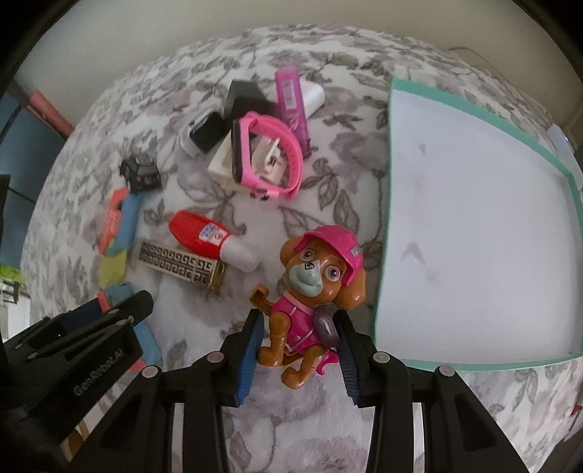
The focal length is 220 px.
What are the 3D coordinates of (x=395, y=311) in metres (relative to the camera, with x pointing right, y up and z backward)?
(0.065, -0.036, -0.134)

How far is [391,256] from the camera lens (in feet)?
0.47

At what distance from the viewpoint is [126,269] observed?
17.3 centimetres

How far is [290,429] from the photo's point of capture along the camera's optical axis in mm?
124

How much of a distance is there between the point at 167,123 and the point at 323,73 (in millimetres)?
207

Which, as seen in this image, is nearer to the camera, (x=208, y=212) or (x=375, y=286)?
(x=375, y=286)

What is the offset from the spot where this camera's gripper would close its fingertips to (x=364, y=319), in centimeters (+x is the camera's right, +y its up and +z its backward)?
(4.4, -0.5, -0.8)

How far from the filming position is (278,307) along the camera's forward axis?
4.14 inches

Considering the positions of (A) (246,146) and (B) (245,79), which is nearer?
(A) (246,146)

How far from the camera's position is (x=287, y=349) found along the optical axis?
0.11 meters

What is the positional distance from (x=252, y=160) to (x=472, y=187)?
0.18 m

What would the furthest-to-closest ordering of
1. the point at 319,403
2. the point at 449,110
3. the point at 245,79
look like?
the point at 245,79 > the point at 449,110 > the point at 319,403

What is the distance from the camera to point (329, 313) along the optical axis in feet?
0.33

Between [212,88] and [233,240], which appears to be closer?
[233,240]

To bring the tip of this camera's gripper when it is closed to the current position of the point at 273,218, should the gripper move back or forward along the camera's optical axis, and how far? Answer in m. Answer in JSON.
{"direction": "forward", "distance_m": 0.034}

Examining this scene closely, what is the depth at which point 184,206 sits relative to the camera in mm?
178

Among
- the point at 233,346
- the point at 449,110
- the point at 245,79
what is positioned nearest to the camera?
the point at 233,346

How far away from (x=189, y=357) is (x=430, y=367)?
0.17m

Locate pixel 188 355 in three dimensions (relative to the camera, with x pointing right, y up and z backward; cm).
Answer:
(-8.2, -7.6, -14.6)

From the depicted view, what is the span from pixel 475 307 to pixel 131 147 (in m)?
0.42

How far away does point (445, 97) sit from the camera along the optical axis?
141 millimetres

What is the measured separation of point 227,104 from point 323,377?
0.791 ft

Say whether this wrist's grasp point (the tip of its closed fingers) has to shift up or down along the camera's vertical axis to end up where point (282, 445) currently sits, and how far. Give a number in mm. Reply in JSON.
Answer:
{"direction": "down", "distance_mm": 101}

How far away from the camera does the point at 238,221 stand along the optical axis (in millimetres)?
167

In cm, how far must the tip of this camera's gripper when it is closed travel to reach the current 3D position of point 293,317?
2.9

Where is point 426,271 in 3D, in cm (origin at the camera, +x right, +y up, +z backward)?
(9.0, -1.0, -13.5)

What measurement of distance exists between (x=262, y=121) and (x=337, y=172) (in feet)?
0.23
